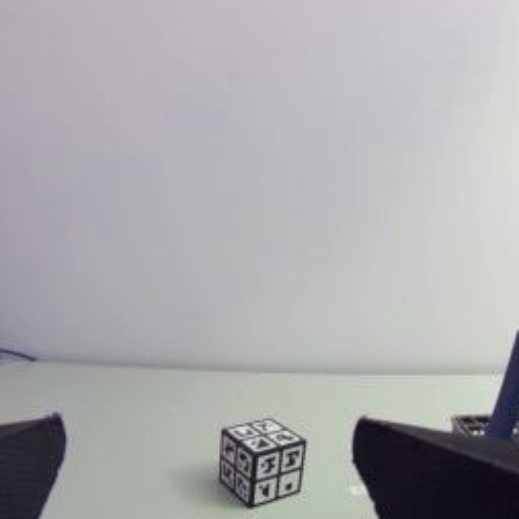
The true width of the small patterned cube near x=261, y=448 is 0.080 m.
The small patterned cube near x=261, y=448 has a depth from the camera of 0.407 m.
